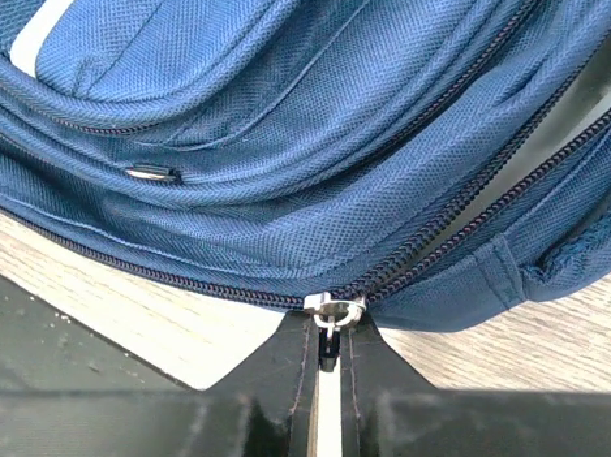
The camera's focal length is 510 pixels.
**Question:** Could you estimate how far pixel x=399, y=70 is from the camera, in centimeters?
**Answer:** About 11.8 centimeters.

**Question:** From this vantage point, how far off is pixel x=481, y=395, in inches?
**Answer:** 1.3 inches.

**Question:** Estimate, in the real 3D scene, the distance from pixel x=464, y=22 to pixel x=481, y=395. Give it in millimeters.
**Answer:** It comes to 102 millimeters.

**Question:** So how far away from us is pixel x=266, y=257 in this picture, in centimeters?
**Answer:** Looks like 13.2 centimeters.

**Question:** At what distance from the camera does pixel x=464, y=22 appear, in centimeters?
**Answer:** Roughly 11.4 centimeters.

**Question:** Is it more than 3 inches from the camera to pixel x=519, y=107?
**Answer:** Yes.

